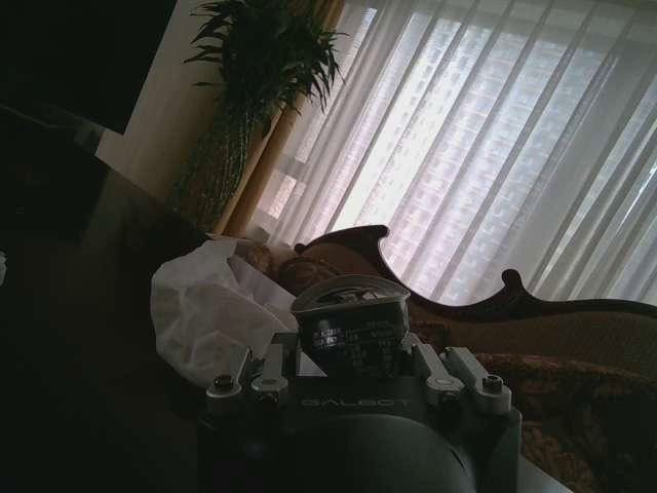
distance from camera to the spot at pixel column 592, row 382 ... 3.7 feet
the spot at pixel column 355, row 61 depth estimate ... 8.5 feet
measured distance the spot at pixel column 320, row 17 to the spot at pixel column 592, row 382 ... 8.1 feet
